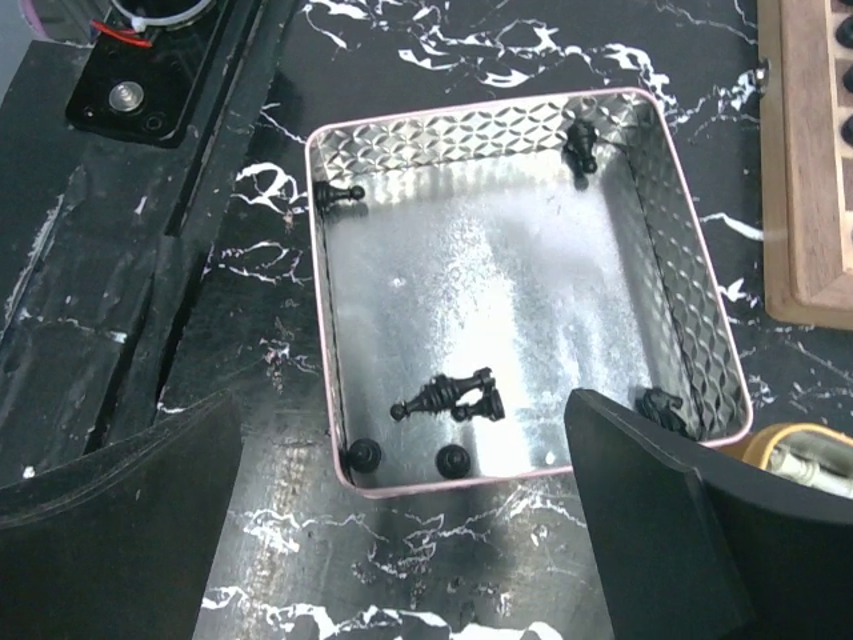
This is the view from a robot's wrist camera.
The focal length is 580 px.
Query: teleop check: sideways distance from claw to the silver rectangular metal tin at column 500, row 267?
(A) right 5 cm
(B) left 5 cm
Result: A
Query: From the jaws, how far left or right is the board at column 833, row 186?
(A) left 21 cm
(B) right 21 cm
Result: B
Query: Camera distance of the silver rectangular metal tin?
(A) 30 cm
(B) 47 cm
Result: A
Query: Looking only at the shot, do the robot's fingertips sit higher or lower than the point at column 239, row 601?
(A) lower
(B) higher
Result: B
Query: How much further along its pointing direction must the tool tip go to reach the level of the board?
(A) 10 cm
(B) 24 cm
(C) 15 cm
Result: C
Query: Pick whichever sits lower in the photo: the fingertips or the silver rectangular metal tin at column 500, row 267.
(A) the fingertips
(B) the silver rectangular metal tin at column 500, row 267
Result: A
